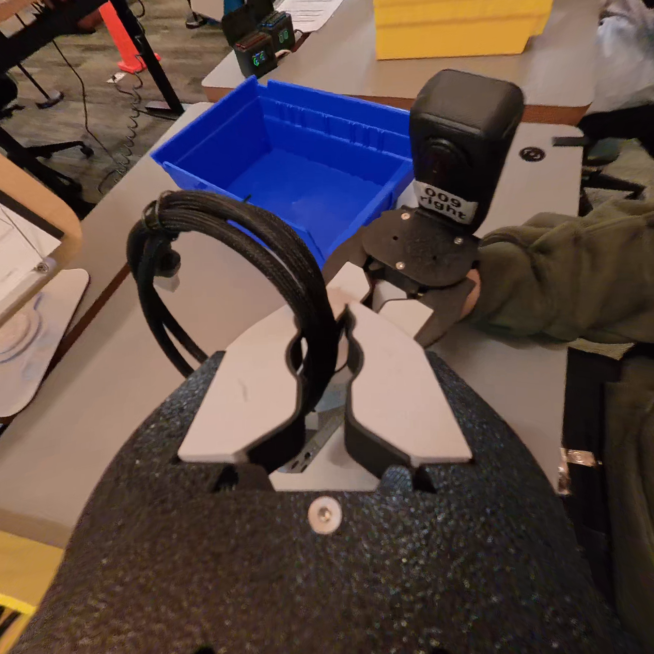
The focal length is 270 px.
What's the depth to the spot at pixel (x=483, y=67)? About 498 millimetres
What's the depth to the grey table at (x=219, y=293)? About 383 millimetres
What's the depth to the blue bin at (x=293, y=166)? About 475 millimetres
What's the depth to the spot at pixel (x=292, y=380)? About 82 millimetres
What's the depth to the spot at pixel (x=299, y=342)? About 102 millimetres
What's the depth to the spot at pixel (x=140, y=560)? About 44 millimetres
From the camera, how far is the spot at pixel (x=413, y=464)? About 62 millimetres
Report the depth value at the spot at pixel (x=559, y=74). About 459 millimetres
